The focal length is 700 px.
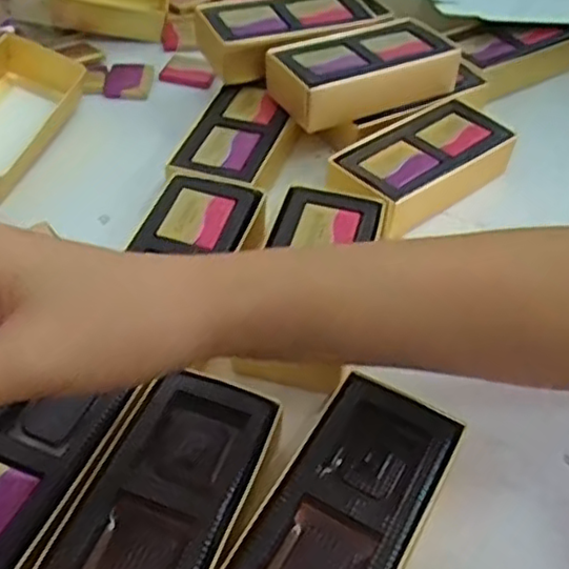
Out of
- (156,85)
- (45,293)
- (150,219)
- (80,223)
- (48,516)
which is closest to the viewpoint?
(45,293)

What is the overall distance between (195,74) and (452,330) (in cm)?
34.3

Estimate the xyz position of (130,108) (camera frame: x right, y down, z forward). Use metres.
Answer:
(-0.110, -0.126, 0.499)

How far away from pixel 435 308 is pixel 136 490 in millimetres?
131

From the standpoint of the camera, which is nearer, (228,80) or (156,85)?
(228,80)

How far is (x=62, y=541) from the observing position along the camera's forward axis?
0.831 feet

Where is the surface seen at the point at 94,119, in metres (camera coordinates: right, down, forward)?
(-0.132, -0.115, 0.486)

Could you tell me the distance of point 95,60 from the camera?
53.4 cm

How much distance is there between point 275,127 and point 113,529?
26.6cm

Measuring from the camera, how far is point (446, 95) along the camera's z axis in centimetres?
45.7

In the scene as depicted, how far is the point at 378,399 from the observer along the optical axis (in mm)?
301

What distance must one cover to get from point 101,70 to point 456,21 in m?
0.28

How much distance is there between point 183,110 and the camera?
19.73 inches

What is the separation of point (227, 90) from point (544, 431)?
0.951 ft

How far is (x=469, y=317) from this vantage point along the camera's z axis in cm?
25.2

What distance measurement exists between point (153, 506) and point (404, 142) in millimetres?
265

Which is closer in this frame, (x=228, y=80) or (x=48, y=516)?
(x=48, y=516)

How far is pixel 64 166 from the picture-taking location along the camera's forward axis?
0.46 m

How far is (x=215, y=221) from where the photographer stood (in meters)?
0.37

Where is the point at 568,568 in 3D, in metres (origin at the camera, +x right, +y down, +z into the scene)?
(0.117, 0.117, 0.284)

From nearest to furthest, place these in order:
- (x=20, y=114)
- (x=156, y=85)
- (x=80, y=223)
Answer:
(x=80, y=223) < (x=20, y=114) < (x=156, y=85)

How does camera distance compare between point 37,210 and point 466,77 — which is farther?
point 466,77

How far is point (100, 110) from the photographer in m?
0.49
